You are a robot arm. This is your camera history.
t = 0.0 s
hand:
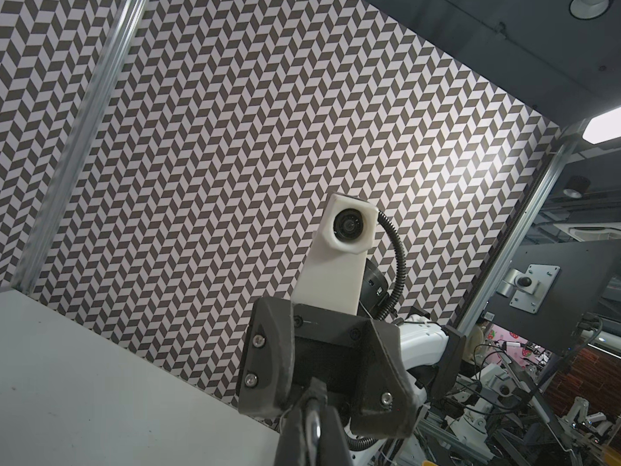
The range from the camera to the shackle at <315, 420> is 3.2 in.
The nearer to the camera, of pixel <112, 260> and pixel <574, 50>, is pixel <112, 260>.
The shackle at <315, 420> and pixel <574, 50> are 149.2 in apart.
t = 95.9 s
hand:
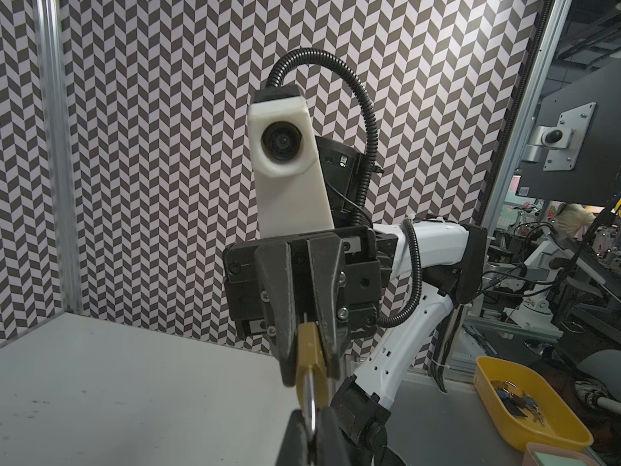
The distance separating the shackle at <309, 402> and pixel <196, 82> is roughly 28.9 in.
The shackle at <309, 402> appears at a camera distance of 3.4 in.
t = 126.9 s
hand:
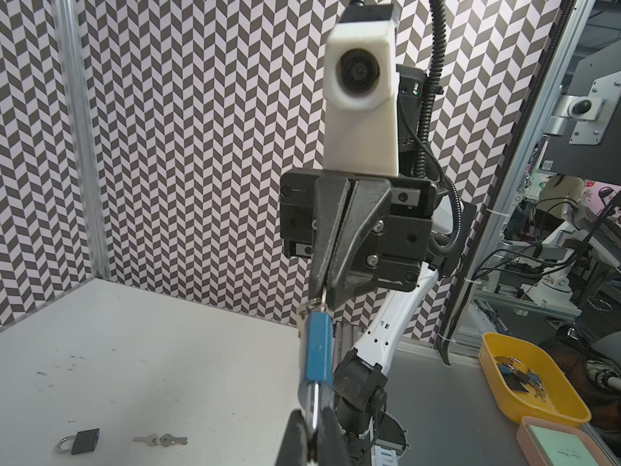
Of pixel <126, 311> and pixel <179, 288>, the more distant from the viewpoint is pixel <179, 288>.
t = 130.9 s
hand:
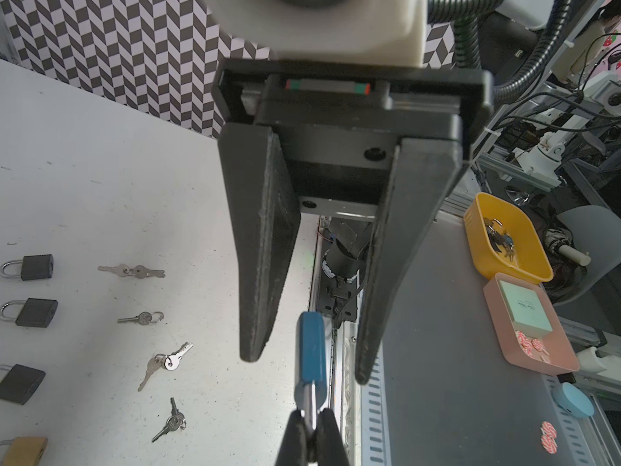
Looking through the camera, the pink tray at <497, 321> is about 22.4 in away.
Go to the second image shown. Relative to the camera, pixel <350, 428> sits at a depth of 16.8 in.
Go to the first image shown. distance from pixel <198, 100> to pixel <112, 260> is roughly 16.9 in
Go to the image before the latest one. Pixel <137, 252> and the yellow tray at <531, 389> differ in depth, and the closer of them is the yellow tray at <531, 389>.
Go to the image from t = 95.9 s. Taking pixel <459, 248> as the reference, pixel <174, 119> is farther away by 10.9 in.
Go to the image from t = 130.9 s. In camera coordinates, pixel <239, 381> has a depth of 14.2 in.
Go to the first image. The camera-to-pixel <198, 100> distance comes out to 28.1 in.
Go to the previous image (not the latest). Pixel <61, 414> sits 17.7 in from the camera.
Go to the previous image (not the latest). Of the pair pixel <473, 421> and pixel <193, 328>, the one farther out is pixel <193, 328>.
